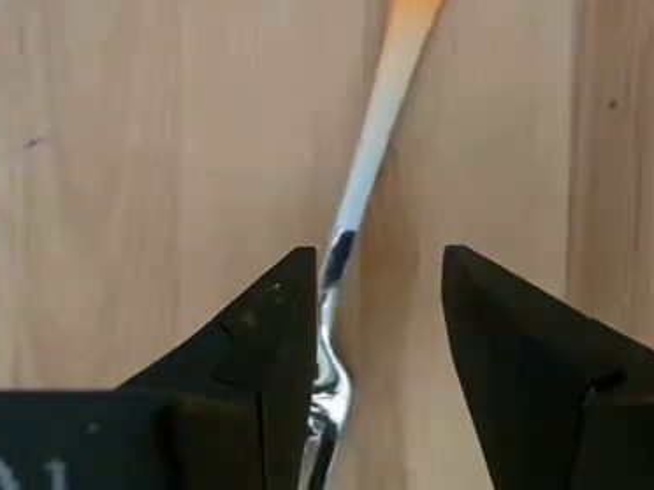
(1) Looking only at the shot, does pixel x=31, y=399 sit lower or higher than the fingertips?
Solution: Pixel x=31, y=399 is lower in the shot.
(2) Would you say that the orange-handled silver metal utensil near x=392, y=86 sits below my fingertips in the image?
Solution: No.
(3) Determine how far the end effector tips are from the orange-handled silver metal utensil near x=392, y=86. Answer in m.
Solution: The gap from the gripper tips to the orange-handled silver metal utensil near x=392, y=86 is around 0.054 metres.
